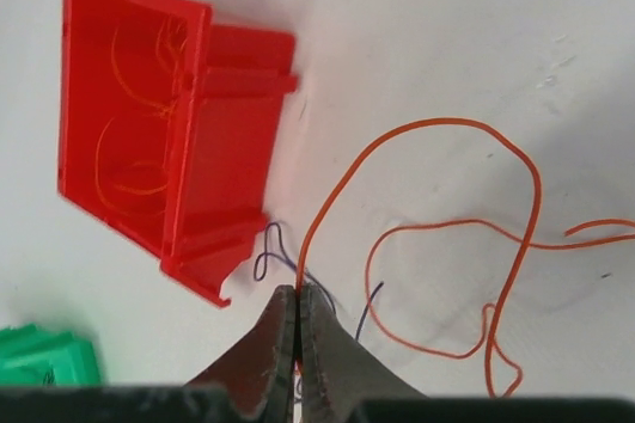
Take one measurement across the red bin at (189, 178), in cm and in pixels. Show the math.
Actual size: about 13.1 cm
Edges: (61, 110), (267, 170)
Apparent size = sqrt((267 - 61)^2 + (170 - 110)^2) = 215 px
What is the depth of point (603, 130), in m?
0.206
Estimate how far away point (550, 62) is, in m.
0.213
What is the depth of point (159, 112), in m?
0.357
